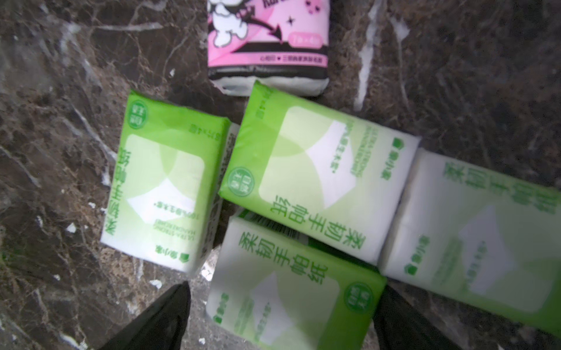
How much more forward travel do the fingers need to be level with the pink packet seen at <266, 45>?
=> Roughly 1.3 in ahead of the tips.
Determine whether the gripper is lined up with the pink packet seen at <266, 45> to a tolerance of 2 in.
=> No
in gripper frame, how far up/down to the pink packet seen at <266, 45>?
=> It's 3.9 in up in the gripper's frame.
